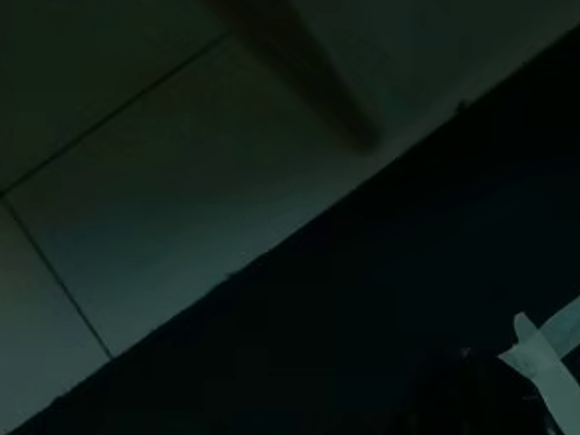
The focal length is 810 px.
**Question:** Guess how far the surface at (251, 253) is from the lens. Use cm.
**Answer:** 59.3

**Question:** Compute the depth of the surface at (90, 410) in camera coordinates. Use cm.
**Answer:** 59.6

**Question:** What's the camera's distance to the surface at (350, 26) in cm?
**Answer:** 60.7

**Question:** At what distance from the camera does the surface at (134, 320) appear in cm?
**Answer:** 60.1

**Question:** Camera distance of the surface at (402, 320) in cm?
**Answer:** 56.7

